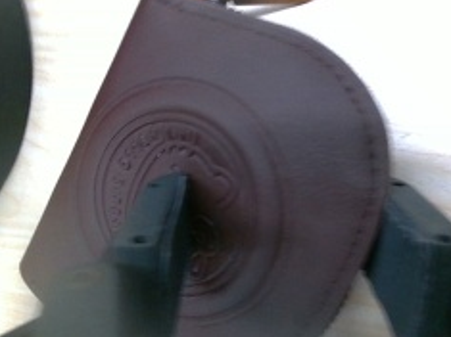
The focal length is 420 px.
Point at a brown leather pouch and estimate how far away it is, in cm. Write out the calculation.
Pixel: (231, 104)
Edges: (74, 151), (352, 277)
Size in the image = √((352 - 74)² + (277 - 151)²) = 305 px
Actual size ≈ 7.4 cm
Distance = focal length · actual size / size in the image = 420 · 7.4 / 305 = 10.2 cm
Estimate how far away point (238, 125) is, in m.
0.102
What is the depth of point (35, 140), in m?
0.153
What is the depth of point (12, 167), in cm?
15.7
